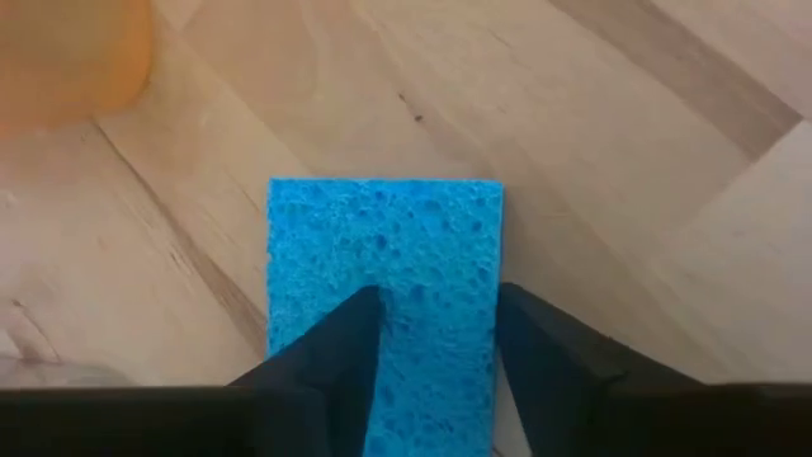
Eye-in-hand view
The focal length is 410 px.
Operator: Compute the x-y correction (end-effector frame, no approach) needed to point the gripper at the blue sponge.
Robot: About 0.4 inches left and 0.7 inches up.
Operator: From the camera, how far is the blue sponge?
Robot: Somewhere near 4.1 inches.
